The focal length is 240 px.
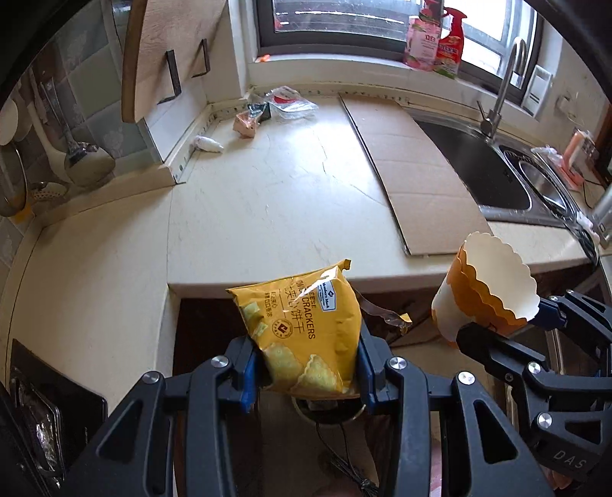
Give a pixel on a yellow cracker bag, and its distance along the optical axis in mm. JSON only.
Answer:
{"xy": [306, 336], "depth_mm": 94}

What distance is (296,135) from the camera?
0.41 m

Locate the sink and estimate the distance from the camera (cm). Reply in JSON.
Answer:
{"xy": [478, 168], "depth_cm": 55.5}

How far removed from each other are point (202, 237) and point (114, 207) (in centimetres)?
24.1

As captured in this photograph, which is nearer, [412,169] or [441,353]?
[412,169]

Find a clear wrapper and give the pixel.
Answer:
(291, 101)

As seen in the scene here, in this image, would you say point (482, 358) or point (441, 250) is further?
point (441, 250)

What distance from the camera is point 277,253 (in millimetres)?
269

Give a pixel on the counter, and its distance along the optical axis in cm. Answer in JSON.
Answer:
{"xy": [268, 198], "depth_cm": 31.7}

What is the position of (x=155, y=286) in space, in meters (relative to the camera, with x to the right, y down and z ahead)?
(-0.184, 0.035, 0.249)

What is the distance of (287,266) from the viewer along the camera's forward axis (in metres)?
0.26

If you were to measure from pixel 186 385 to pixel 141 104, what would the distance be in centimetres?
31.0

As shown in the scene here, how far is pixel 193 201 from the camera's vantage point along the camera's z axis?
12.61 inches

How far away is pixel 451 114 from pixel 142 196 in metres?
0.86

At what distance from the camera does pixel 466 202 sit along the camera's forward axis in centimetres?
30.8

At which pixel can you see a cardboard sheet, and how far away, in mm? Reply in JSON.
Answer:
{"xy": [413, 168], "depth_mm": 346}

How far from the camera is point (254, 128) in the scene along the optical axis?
0.39 meters

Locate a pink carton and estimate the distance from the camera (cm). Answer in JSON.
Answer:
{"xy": [244, 124], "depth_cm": 38.1}

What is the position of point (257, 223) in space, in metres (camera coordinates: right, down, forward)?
(-0.059, -0.045, 0.294)

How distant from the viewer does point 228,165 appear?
1.194 feet

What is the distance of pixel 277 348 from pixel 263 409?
0.89 m

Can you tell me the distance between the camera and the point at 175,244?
0.919 feet

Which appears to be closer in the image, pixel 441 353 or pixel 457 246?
pixel 457 246
